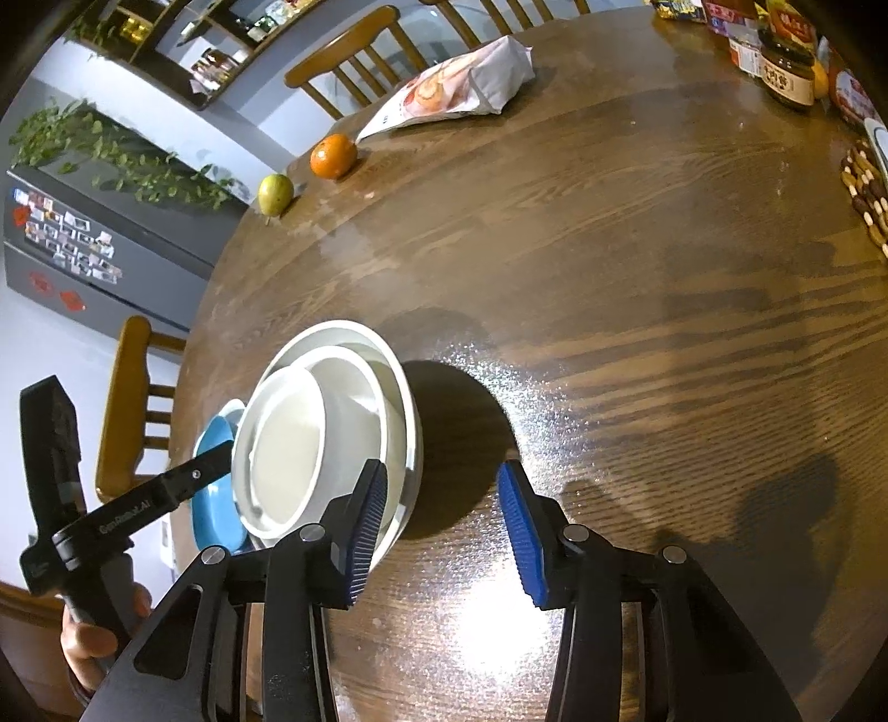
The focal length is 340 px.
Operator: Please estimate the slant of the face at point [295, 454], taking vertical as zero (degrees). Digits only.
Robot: 71
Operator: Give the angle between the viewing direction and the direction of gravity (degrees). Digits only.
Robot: 37
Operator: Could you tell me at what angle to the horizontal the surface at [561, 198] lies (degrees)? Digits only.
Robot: 0
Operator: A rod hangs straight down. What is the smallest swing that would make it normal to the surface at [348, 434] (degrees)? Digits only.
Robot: 69
